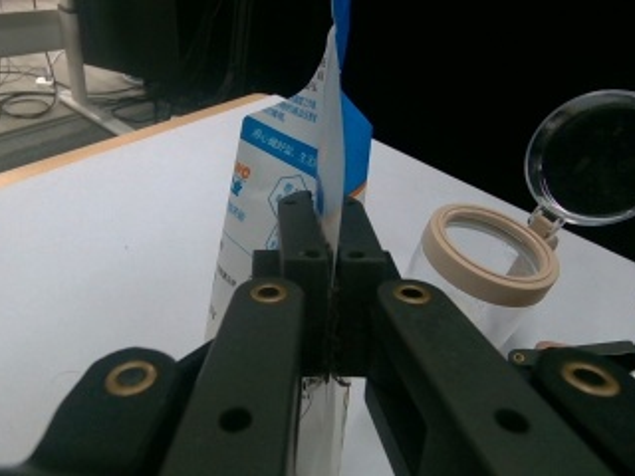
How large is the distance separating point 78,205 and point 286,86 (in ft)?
4.417

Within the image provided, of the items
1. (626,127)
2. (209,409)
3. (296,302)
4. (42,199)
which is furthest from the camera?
(42,199)

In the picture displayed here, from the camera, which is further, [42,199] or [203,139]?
[203,139]

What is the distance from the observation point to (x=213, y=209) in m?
0.385

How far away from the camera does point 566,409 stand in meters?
0.058

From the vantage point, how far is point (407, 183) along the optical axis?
49.9 centimetres

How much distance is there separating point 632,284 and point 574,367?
0.464 m

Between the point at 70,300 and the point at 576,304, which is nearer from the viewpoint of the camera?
the point at 70,300

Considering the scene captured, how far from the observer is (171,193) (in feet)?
1.273

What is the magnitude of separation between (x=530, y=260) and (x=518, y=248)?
0.012 meters

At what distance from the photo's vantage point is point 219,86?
5.484ft

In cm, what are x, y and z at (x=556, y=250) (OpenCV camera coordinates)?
(24.3, 1.3, 45.7)

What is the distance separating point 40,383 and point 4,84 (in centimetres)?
217.1

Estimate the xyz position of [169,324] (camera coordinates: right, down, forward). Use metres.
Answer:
(-0.099, 0.058, 0.279)

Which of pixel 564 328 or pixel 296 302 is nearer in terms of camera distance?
pixel 296 302

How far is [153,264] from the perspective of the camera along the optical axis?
31.6 centimetres

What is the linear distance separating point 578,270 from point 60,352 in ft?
1.486

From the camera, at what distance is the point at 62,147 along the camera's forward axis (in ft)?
5.088

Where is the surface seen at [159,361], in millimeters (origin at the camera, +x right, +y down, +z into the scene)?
(-23, 18, 62)

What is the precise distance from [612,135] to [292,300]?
0.282 metres

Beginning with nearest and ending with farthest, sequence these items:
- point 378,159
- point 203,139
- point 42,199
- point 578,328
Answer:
point 42,199 → point 578,328 → point 203,139 → point 378,159

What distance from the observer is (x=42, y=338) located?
0.249 metres

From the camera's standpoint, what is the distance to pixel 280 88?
5.211ft
